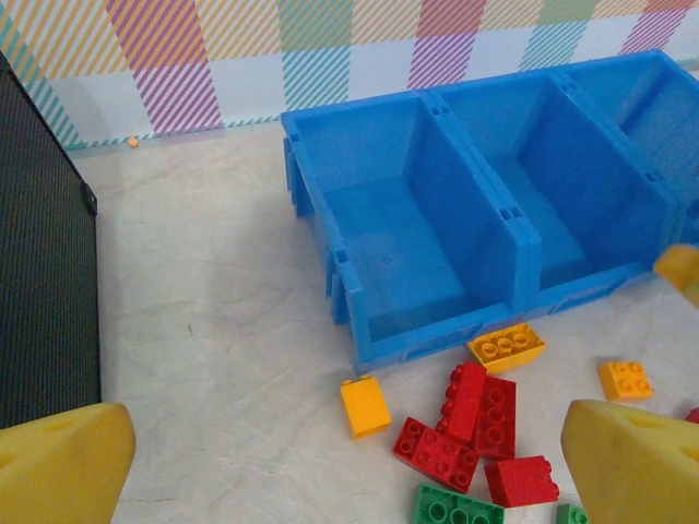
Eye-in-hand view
left or right from the gripper to the black case seen at [44, 251]:
left
the black case seen at [44, 251] approach-axis distance ahead of gripper:
21.5 cm
